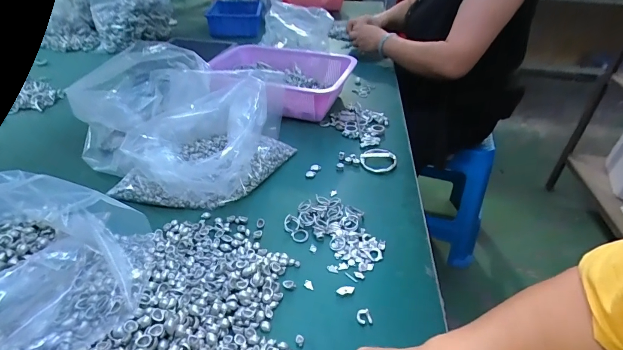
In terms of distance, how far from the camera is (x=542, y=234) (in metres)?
1.437

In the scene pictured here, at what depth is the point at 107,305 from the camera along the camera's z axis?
1.052 ft

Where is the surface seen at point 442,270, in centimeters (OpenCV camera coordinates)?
(47.9, 34.8, 125.5)

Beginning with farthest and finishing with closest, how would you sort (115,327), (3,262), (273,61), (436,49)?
(273,61) → (436,49) → (3,262) → (115,327)

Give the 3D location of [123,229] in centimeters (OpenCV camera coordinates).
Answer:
(-24.2, 7.1, 44.3)

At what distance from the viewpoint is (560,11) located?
90.7cm

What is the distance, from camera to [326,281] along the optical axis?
1.288 ft

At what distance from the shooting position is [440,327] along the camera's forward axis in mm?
348

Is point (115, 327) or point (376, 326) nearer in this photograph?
point (115, 327)

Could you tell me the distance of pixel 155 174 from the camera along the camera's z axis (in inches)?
18.02

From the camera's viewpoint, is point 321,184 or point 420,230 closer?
point 420,230

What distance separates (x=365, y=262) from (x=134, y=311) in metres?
0.248

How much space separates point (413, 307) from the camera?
0.365 m

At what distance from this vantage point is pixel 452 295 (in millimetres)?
1200

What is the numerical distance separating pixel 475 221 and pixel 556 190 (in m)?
0.575

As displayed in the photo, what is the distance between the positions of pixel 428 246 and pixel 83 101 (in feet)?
1.848

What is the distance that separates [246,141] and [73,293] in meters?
0.274

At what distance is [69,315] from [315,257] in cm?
25.1

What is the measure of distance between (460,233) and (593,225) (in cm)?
77.8

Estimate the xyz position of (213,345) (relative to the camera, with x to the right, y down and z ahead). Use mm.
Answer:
(-92, 160, 322)

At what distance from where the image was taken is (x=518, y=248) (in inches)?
55.54

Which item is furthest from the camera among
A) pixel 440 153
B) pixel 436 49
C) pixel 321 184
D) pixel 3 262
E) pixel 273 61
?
pixel 440 153

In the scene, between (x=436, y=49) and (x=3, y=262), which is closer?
(x=3, y=262)
